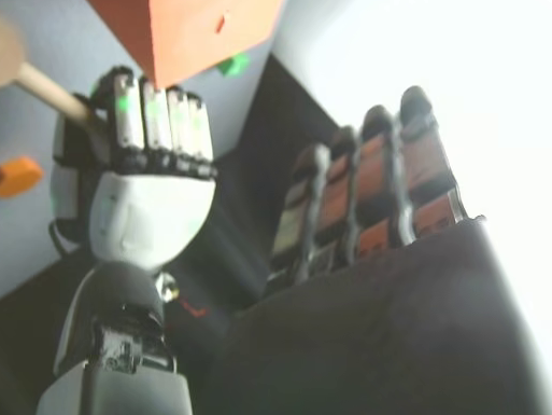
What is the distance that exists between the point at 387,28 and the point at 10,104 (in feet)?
1.70

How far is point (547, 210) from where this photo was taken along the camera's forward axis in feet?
1.89

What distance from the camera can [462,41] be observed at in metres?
0.51

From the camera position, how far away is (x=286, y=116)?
811mm

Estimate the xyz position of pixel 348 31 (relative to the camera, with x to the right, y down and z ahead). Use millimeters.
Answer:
(127, -308, 619)

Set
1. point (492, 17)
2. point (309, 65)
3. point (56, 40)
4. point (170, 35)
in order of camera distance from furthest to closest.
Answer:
point (309, 65) > point (492, 17) > point (56, 40) > point (170, 35)

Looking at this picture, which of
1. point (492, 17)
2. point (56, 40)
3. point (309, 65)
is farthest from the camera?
point (309, 65)

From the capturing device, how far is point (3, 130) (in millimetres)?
350

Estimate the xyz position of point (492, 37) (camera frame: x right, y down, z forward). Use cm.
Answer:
(31.1, -24.6, 48.3)

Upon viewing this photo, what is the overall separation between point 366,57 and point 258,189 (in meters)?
0.41

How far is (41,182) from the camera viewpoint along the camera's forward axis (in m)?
0.47

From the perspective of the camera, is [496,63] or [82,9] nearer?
[82,9]

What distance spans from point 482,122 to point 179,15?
53.7 cm

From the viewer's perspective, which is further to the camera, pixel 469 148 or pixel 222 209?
pixel 222 209

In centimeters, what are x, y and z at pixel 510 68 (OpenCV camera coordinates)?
(34.6, -20.6, 49.3)

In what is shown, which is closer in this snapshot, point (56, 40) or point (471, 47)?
point (56, 40)

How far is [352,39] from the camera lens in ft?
2.05

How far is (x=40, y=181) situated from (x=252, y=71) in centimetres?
36.7

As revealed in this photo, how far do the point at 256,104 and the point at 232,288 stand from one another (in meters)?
0.43

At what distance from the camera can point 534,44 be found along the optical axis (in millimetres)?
458

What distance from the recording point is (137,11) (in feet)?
0.67

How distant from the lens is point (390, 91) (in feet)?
2.10

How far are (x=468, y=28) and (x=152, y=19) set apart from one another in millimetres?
483
